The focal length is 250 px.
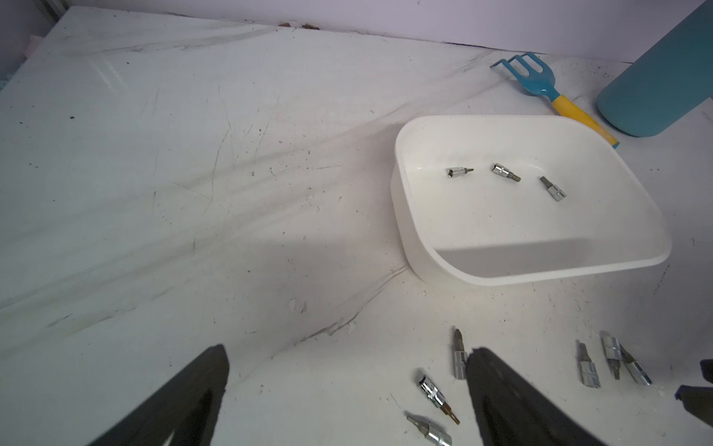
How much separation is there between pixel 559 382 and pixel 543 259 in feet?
0.357

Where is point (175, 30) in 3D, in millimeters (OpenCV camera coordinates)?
(-266, -268, 378)

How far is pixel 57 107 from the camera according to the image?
0.291 metres

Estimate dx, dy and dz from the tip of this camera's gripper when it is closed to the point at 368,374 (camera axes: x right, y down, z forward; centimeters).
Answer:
(1.5, 6.9, 11.1)

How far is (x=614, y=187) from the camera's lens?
264 mm

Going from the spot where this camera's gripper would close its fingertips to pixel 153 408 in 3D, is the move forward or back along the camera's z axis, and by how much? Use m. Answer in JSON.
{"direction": "back", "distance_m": 0.029}

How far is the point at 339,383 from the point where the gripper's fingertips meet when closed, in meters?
0.128

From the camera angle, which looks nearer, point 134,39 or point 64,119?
point 64,119

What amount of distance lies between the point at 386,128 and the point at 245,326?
0.271 meters

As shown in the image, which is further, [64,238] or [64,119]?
[64,119]

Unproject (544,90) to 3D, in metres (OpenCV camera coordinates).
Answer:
(0.301, -0.187, 0.388)

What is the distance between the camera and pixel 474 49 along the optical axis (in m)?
0.448

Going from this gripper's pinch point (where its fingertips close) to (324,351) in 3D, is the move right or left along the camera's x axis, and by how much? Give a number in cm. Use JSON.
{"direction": "left", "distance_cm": 2.2}

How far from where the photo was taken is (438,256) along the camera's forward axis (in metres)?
0.186

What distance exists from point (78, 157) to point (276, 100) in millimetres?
220

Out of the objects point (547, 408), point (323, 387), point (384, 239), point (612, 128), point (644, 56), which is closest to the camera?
point (547, 408)

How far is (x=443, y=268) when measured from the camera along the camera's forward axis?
0.184 metres

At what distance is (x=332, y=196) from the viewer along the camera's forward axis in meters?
0.278

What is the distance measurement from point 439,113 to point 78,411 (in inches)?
18.03

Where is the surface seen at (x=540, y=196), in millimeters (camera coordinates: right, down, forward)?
(234, -27, 310)

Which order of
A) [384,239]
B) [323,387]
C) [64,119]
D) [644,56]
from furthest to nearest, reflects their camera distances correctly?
[644,56] > [64,119] > [384,239] > [323,387]

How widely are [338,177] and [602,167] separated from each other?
292 mm

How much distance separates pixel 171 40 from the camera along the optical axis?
0.367m

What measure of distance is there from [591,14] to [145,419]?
68.2cm

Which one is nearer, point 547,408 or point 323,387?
point 547,408

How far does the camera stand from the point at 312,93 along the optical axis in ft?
1.146

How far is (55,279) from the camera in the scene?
211 millimetres
